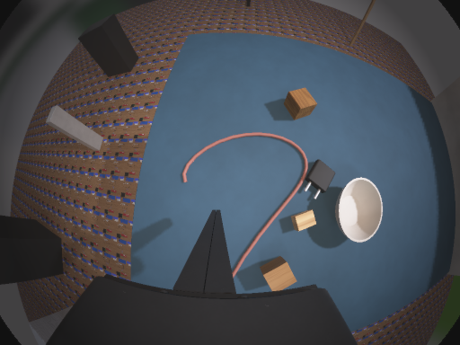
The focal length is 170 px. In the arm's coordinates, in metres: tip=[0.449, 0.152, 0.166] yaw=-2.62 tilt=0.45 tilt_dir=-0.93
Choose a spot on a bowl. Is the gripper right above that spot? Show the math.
Bowl: at (358, 209)
Spot straight below the gripper: (222, 213)
Error right in the image: about 0.225 m
Error up in the image: about -0.005 m (as if seen from straight overhead; perspective puts the point's pixel above the landing spot)
Image right, in the arm's axes = (cos(yaw), sin(yaw)) = (cos(-2.62), sin(-2.62)) = (-0.867, -0.498)
Image up, in the arm's axes = (-sin(yaw), cos(yaw)) = (0.498, -0.867)
Move = error right * image right + error up * image up = 0.225 * (-0.867, -0.498) + (-0.005) * (0.498, -0.867) = (-0.198, -0.108) m
New position = tip + move = (0.449, 0.152) + (-0.198, -0.108) = (0.251, 0.044) m
Distance to move = sqrt((-0.198)^2 + (-0.108)^2) = 0.226 m
Lined up (within 0.02 m)? 0.226 >= 0.02, so no
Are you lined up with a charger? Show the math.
Charger: at (319, 177)
Spot straight below the gripper: (222, 213)
Error right in the image: about 0.142 m
Error up in the image: about 0.049 m
Image right, in the arm's axes = (cos(yaw), sin(yaw)) = (cos(-2.62), sin(-2.62)) = (-0.867, -0.498)
Image up, in the arm's axes = (-sin(yaw), cos(yaw)) = (0.498, -0.867)
Move = error right * image right + error up * image up = 0.142 * (-0.867, -0.498) + 0.049 * (0.498, -0.867) = (-0.099, -0.113) m
New position = tip + move = (0.449, 0.152) + (-0.099, -0.113) = (0.350, 0.039) m
Distance to move = sqrt((-0.099)^2 + (-0.113)^2) = 0.150 m
Lined up (within 0.02 m)? 0.150 >= 0.02, so no
